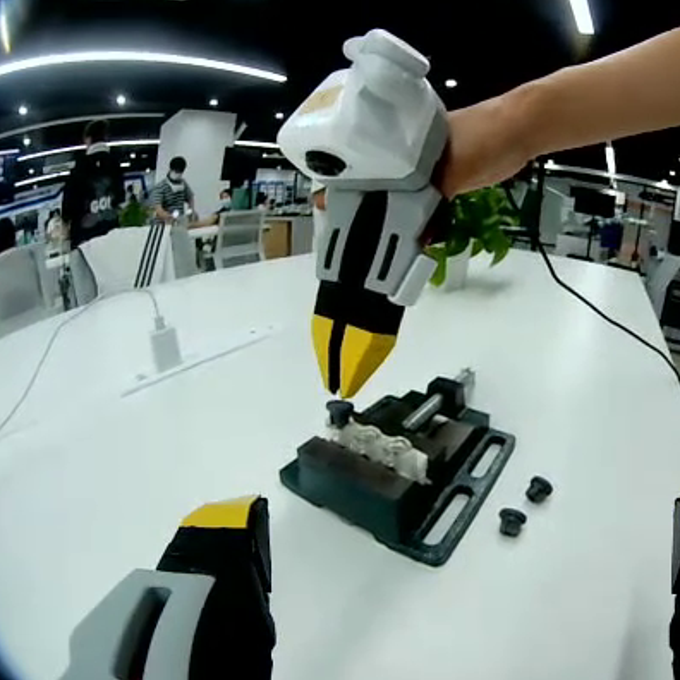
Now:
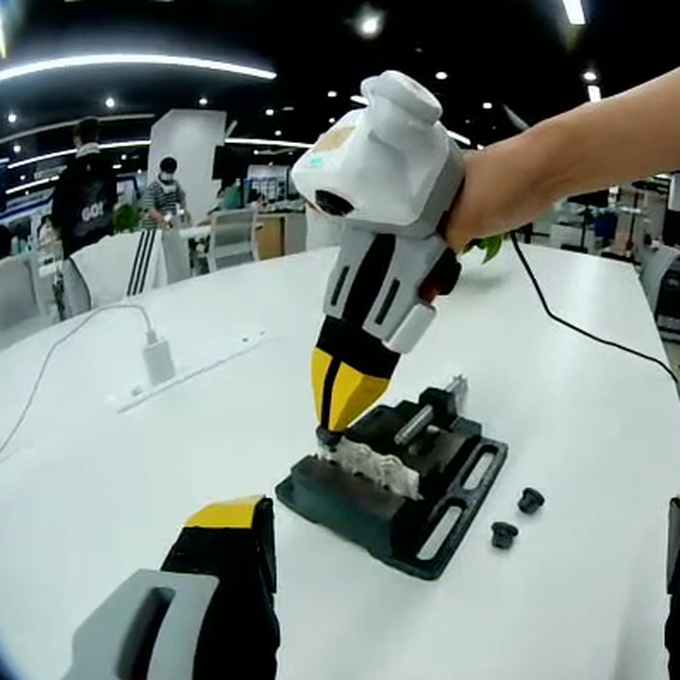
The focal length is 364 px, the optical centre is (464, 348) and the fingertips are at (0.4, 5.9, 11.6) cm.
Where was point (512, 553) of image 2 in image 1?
[520, 542]
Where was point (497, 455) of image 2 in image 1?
[504, 446]
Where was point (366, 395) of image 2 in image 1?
[377, 355]
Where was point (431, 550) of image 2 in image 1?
[438, 536]
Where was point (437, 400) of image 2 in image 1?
[445, 390]
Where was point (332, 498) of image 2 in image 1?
[338, 479]
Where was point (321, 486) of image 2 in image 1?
[327, 467]
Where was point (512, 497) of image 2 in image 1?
[520, 486]
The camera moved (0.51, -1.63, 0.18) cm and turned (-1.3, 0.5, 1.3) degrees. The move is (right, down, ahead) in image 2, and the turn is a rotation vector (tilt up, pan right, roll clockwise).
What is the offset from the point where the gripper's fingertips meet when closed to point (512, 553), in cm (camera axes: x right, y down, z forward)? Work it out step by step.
Same point in image 1: (520, 542)
Lens distortion: too large to triangulate
Depth by eye ~ 21.6 cm
Right of the camera ~ 3.2 cm
Down from the camera ~ 13.9 cm
From the fingertips = (right, down, depth) - fingertips = (3.2, 13.9, 21.6) - (0.4, 5.9, 11.6) = (2.8, 8.0, 10.0) cm
Between the fingers? no
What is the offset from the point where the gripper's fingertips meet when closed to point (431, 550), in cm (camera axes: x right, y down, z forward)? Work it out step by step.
Same point in image 1: (438, 536)
Lens distortion: too large to triangulate
Depth by eye ~ 21.2 cm
Right of the camera ~ -2.2 cm
Down from the camera ~ 13.3 cm
From the fingertips = (right, down, depth) - fingertips = (-2.2, 13.3, 21.2) - (0.4, 5.9, 11.6) = (-2.6, 7.4, 9.6) cm
Between the fingers? no
